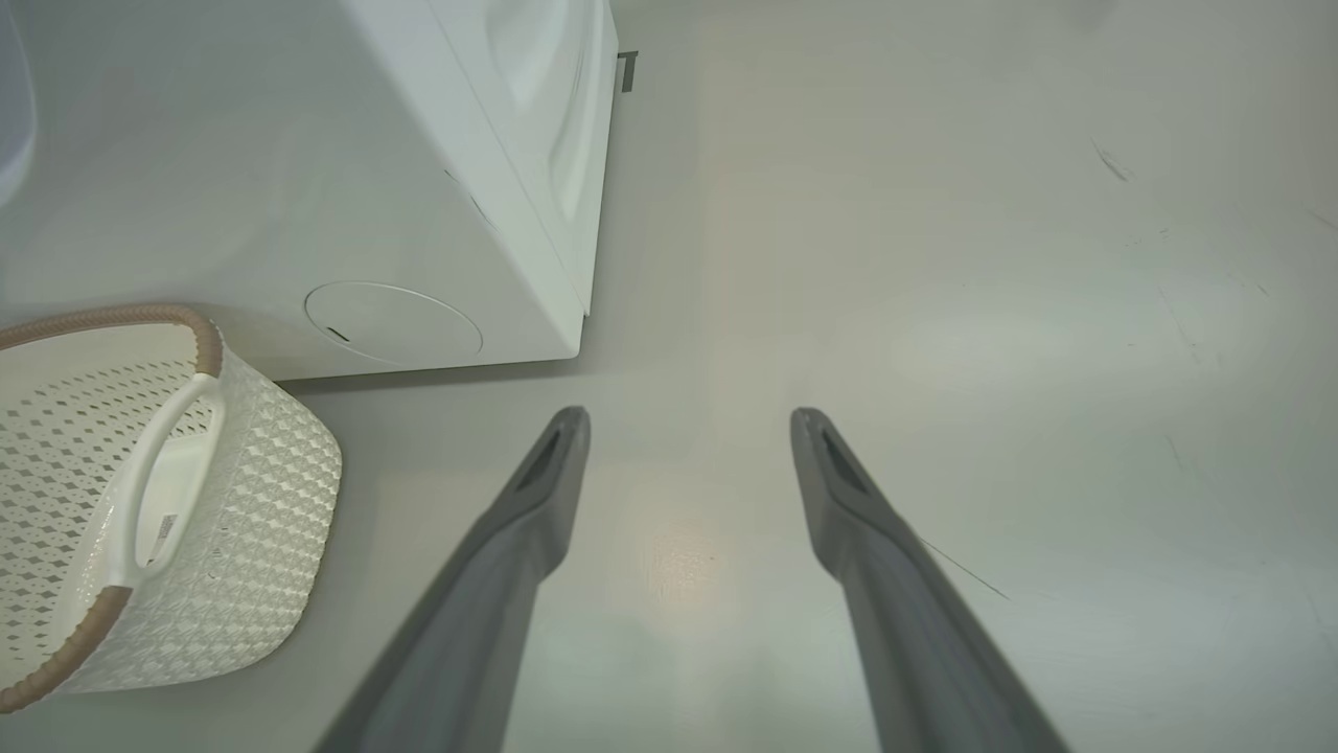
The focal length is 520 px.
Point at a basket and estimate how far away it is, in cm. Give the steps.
Pixel: (261, 493)
Edges: (171, 306), (171, 683)
Size in the image = 683 - 306 = 377 px
Actual size ≈ 23.2 cm
Distance from the camera = focal length * actual size / size in the image = 520 * 23.2 / 377 = 32.0 cm
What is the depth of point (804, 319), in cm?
42.9
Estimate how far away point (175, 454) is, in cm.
43.6
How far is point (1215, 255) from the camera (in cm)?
40.0
